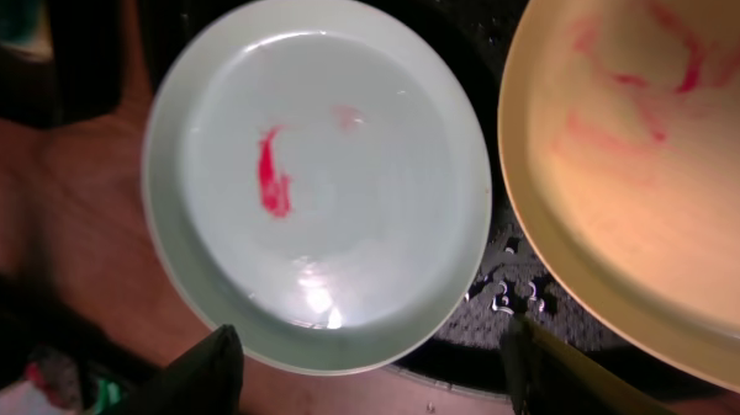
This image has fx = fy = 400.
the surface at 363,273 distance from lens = 21 cm
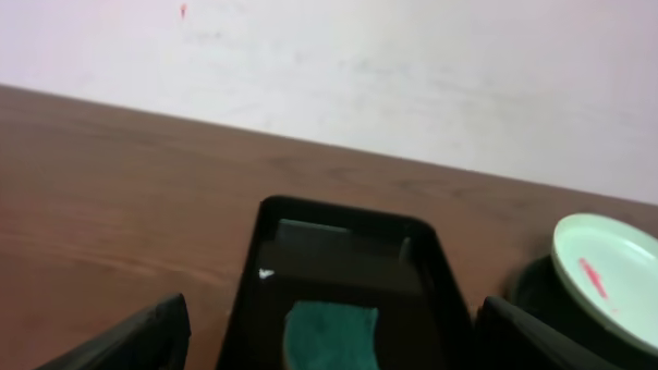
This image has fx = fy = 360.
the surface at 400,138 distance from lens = 61 cm
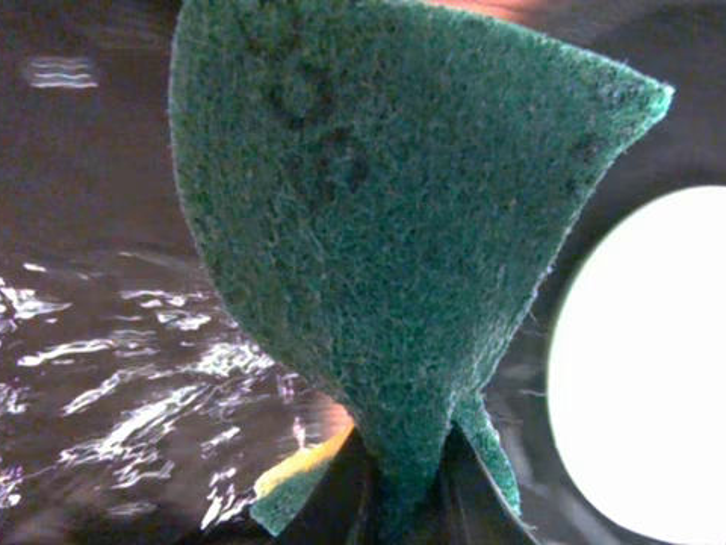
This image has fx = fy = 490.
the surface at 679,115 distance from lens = 24 cm
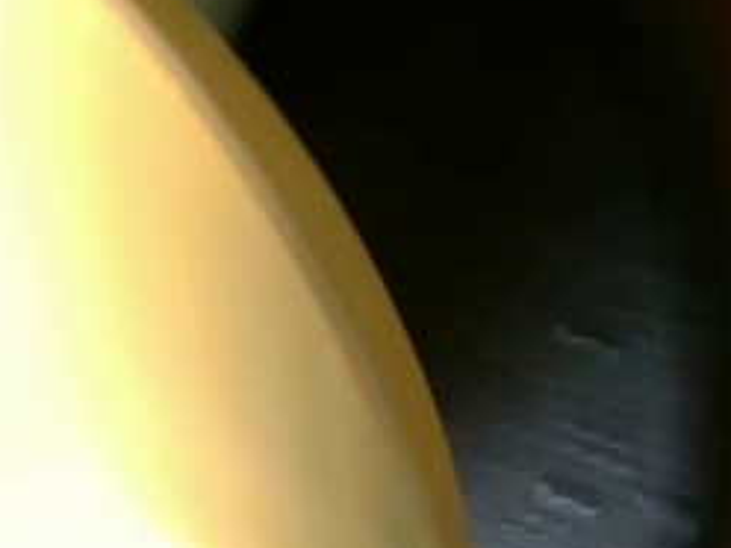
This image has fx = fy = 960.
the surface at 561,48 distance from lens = 20 cm
